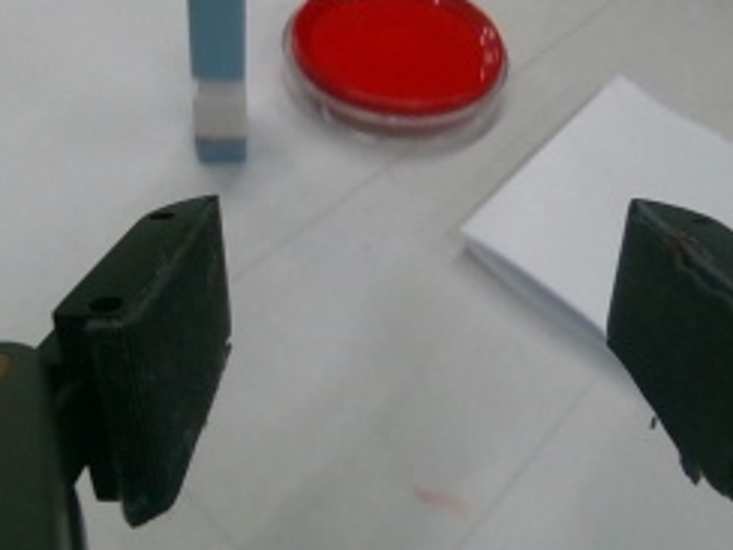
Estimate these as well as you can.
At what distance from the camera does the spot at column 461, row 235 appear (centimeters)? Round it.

Around 20 cm.

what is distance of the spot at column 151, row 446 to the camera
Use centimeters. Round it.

Around 8 cm.

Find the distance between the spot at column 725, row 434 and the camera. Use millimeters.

Around 83 mm.

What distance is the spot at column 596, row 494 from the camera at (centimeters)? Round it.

Around 16 cm.

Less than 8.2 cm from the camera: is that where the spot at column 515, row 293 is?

No.

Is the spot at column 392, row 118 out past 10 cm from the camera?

Yes.

